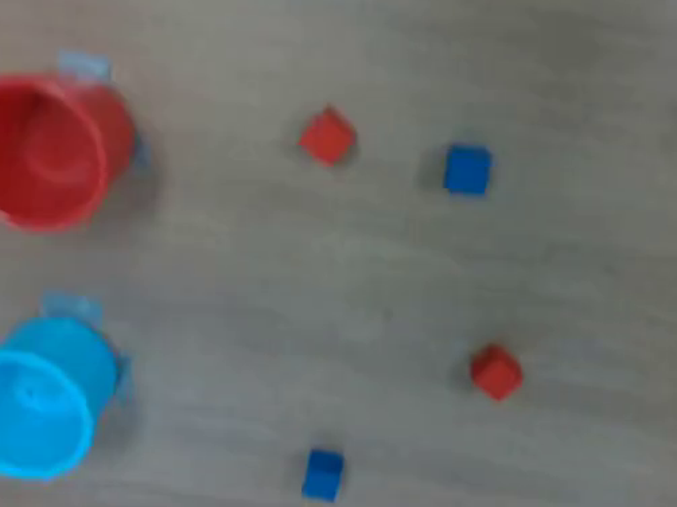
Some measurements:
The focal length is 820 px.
Quick one: depth of the point at x=213, y=93? (in cm) Roughly is fine.
53 centimetres
how far away is the point at x=85, y=170 from the camera in this shot
(in cm) Roughly is fine.
55 centimetres
Which is farther out, the point at x=290, y=483 or the point at x=583, y=254?
the point at x=290, y=483
Tell me the distance from the viewpoint to the point at x=653, y=241. (in cm) Roughly is fine.
54 centimetres
What's the distance between the point at x=26, y=70 and the point at x=653, y=241? (in cm) Roughly is fine.
42 centimetres
